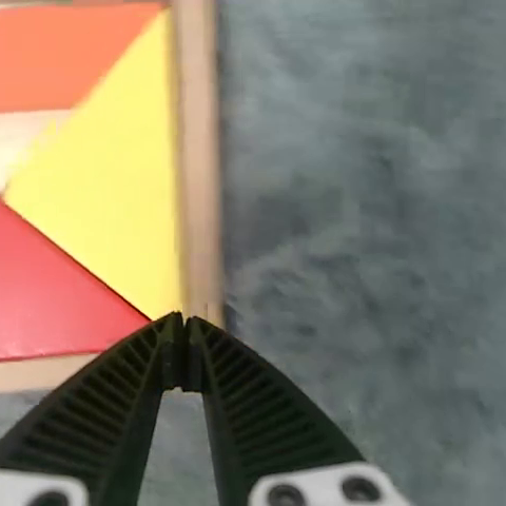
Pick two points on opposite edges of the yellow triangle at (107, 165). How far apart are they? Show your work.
Real size ≈ 4.5 cm
Endpoints: (18, 168), (174, 164)
Size in pixels = sqrt((174 - 18)^2 + (168 - 164)^2) = 156 px
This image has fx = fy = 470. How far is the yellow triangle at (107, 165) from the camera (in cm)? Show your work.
Distance = focal length * real size / size in pixels = 470 * 4.5 / 156 = 13.6 cm
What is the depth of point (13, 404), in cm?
15.4
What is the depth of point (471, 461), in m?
0.165
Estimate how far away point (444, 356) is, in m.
0.160
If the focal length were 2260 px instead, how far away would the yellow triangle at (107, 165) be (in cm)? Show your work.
Distance = focal length * real size / size in pixels = 2260 * 4.5 / 156 = 65.2 cm
